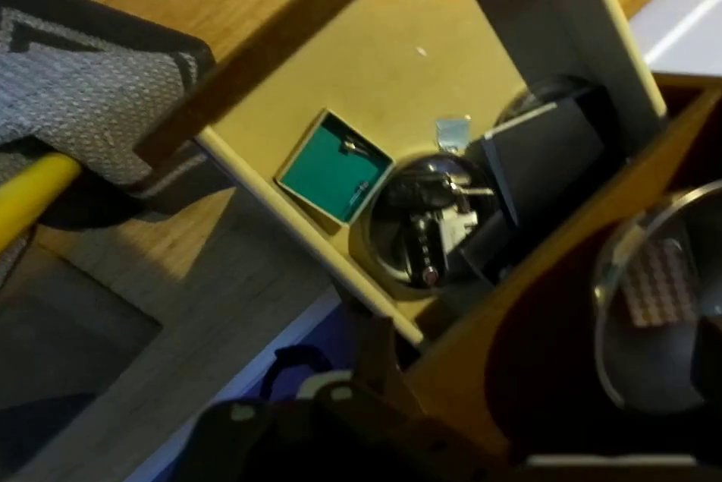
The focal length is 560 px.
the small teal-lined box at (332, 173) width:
7.2 centimetres.
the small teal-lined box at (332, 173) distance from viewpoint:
45.9 centimetres.
